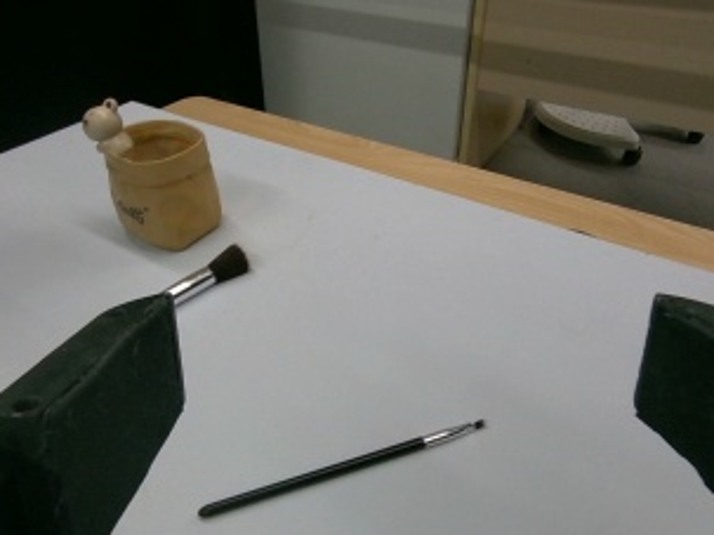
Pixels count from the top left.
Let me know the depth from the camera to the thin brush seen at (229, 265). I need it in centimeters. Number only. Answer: 36.3
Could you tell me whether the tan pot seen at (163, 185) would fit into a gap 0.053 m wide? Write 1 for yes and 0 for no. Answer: 0
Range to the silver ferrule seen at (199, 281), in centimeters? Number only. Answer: 35.4
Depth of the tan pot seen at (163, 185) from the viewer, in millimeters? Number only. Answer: 361
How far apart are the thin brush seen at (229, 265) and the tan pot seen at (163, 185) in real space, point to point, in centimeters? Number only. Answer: 7.3
